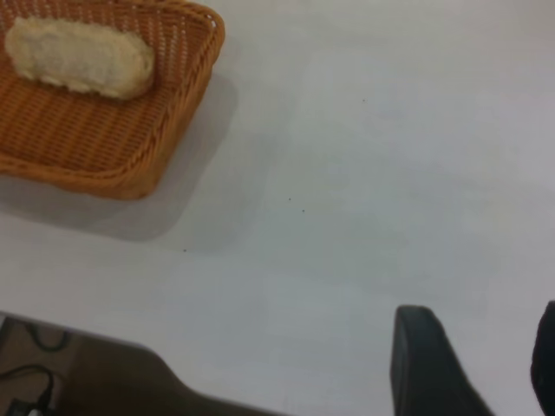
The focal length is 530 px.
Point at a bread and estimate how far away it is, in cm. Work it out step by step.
Pixel: (81, 56)
Opposite edges: (74, 90), (84, 23)
Apparent size = √((84 - 74)² + (90 - 23)²) = 68 px
Real size ≈ 6.3 cm
Depth = focal length × real size / apparent size = 530 × 6.3 / 68 = 49.1 cm
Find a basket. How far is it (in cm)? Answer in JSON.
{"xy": [95, 145], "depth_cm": 49.5}
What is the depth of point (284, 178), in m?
0.486
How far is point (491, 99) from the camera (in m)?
0.525
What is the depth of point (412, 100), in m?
0.526
